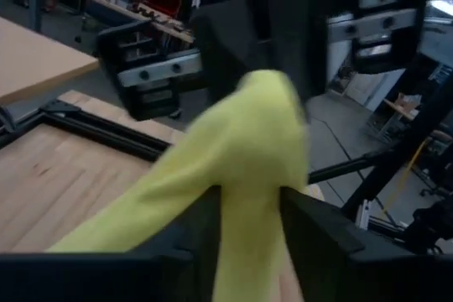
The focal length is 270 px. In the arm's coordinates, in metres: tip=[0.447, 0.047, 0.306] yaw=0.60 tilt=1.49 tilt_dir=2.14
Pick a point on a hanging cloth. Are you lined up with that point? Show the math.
Hanging cloth: at (251, 168)
Going straight down, the gripper lands at: (257, 200)
Offset right in the picture ≈ -0.009 m
Offset up in the picture ≈ -0.002 m
Picture right, in the arm's axes = (cos(yaw), sin(yaw)) = (cos(0.60), sin(0.60)) = (0.825, 0.565)
Picture up, in the arm's axes = (-sin(yaw), cos(yaw)) = (-0.565, 0.825)
Move = offset right * picture right + offset up * picture up = -0.009 * (0.825, 0.565) + (-0.002) * (-0.565, 0.825) = (-0.006, -0.007) m
Goal = tip + move = (0.447, 0.047) + (-0.006, -0.007) = (0.441, 0.040) m
Length of the move = sqrt((-0.006)^2 + (-0.007)^2) = 0.009 m
Lined up (within 0.02 m)? 0.009 < 0.02, so yes
